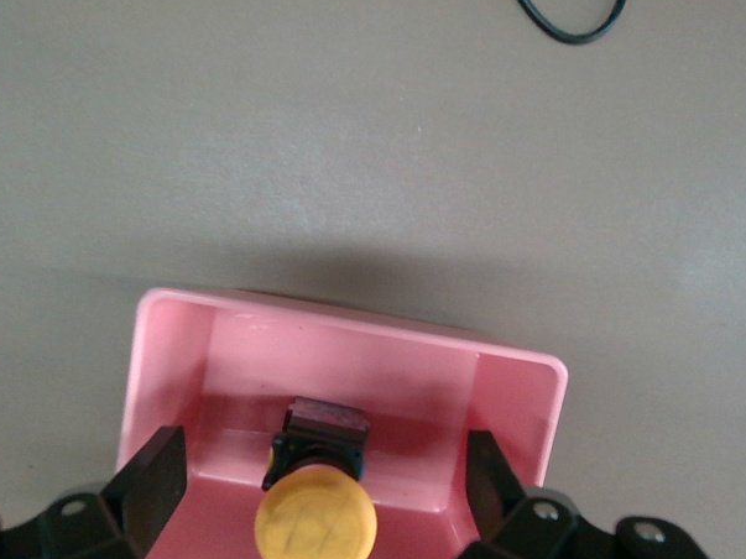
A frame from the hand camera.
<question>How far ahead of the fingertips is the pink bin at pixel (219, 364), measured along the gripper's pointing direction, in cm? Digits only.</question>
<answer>6.1</answer>
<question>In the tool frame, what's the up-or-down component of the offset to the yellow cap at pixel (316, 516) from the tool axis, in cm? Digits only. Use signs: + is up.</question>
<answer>-1.6</answer>
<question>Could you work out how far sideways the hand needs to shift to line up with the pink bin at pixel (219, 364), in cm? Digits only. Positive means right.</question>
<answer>-5.5</answer>
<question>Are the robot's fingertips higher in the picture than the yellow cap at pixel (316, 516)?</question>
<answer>yes</answer>
